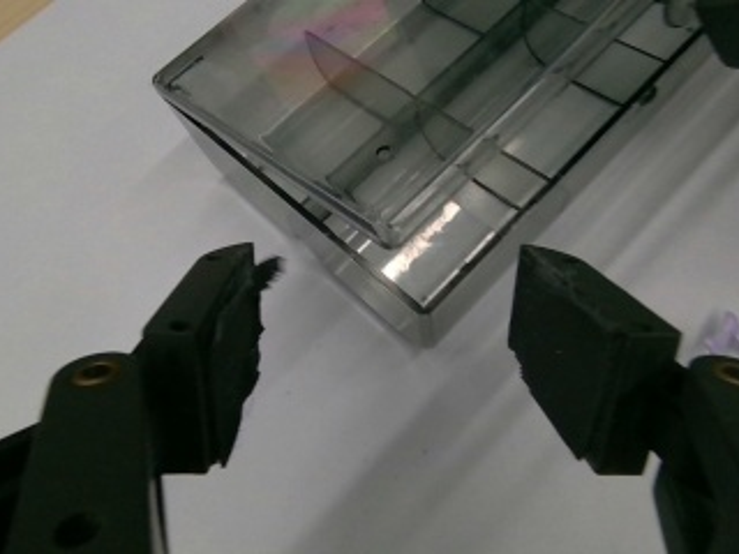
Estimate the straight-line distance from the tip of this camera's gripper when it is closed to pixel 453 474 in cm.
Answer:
6.9

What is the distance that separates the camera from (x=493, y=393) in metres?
0.156

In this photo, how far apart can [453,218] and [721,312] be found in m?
0.087

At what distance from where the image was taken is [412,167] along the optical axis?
0.189 m

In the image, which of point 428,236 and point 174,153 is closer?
point 428,236

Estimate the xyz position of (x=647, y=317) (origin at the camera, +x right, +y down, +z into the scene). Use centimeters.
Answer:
(4.2, 0.6, 7.7)

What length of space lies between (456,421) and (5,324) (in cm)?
17.9

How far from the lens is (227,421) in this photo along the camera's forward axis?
0.079m

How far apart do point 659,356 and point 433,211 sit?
11.7cm

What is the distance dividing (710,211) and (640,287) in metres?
0.037

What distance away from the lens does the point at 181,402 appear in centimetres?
7.0

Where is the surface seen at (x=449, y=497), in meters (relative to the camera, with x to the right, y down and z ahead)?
(0.023, 0.064, 0.145)

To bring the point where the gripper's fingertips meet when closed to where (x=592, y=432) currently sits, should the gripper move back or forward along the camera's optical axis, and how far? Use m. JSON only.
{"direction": "back", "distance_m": 0.032}

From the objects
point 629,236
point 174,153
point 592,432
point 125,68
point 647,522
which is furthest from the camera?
point 125,68

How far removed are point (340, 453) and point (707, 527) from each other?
107 millimetres

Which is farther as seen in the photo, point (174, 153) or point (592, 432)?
point (174, 153)

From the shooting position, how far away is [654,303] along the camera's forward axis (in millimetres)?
159

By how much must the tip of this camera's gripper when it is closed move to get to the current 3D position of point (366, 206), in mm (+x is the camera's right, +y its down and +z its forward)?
(-7, -28, 73)

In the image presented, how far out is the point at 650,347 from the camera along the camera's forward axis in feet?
0.238

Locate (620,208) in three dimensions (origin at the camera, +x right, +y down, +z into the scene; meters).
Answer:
(0.086, -0.023, 0.174)

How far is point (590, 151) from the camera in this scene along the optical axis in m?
0.136

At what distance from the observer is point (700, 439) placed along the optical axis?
0.065 metres

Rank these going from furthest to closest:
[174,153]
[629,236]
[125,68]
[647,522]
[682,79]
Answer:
[125,68]
[174,153]
[682,79]
[629,236]
[647,522]

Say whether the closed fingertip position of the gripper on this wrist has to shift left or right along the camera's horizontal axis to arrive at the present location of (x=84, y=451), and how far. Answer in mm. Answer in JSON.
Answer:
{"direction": "left", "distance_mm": 37}

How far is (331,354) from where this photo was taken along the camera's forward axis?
0.169 meters

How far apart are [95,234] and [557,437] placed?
19.2 cm

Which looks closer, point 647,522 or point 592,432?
point 592,432
